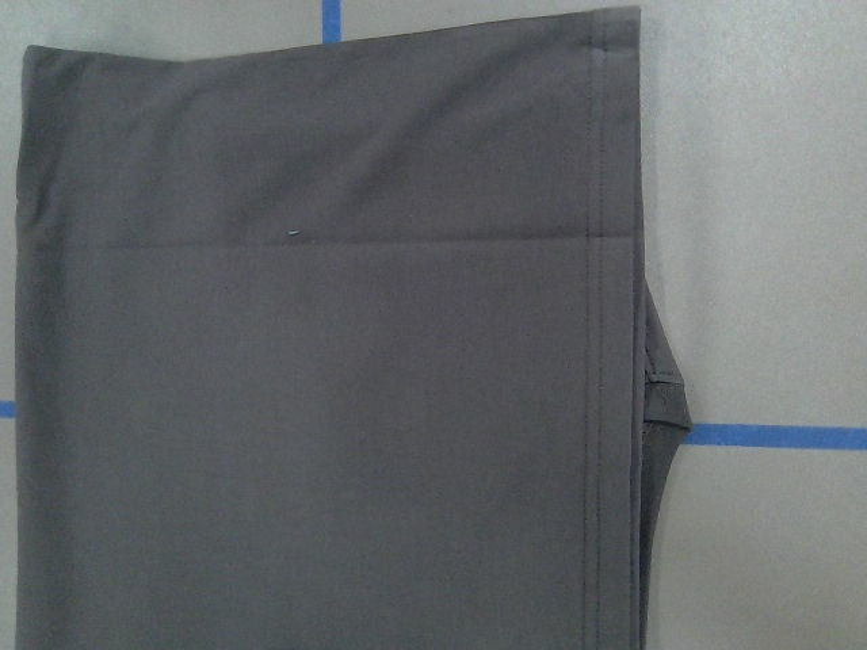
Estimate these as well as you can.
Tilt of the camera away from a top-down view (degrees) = 12
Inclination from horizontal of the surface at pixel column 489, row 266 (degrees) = 1
